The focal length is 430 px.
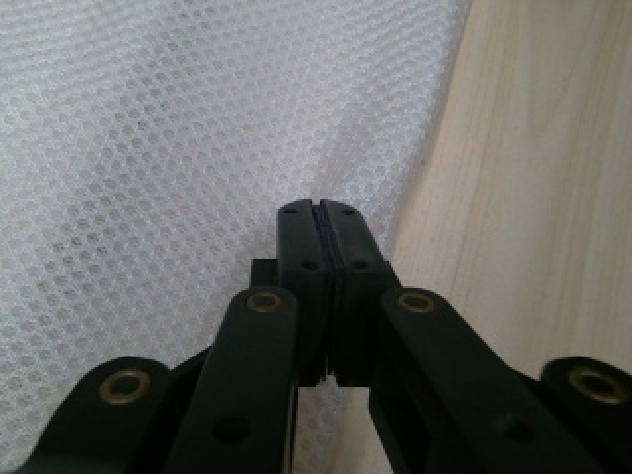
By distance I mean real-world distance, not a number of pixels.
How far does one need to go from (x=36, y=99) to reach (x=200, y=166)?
0.174 feet

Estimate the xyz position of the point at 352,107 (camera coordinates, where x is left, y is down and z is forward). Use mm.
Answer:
(-11, -39, 130)

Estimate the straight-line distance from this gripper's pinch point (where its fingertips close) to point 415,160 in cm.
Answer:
4.1

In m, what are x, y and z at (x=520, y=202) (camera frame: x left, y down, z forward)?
(-0.061, -0.010, 0.132)

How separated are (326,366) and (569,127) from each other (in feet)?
0.369

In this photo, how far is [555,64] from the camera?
145 millimetres

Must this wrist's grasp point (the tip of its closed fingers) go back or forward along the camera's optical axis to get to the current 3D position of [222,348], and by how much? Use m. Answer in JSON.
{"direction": "back", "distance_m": 0.050}

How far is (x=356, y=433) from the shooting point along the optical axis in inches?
4.22

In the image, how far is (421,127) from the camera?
0.132 m

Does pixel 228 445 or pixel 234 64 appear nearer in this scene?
pixel 228 445

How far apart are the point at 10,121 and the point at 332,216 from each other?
0.099m

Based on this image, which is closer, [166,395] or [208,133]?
[166,395]

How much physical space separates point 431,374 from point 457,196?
8.3 cm

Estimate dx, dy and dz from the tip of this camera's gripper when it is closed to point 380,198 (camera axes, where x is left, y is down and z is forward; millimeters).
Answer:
(-16, -13, 12)

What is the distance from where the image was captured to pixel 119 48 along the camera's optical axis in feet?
0.416

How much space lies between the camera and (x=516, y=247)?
5.05 inches

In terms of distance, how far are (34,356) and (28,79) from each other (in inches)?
3.17

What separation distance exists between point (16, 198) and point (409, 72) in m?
0.121

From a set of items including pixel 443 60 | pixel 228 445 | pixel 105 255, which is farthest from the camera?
pixel 443 60

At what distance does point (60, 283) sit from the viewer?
0.358 feet

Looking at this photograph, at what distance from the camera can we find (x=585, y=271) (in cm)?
12.9

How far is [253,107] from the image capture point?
0.417 feet

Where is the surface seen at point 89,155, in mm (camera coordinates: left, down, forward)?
(65, -24, 119)

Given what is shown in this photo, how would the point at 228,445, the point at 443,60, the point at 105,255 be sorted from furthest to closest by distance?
1. the point at 443,60
2. the point at 105,255
3. the point at 228,445

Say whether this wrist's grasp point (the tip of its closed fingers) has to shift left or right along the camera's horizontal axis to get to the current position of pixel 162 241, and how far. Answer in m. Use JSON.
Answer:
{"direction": "left", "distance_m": 0.044}

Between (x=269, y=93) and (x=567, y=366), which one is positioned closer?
(x=567, y=366)

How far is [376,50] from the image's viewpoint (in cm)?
13.5
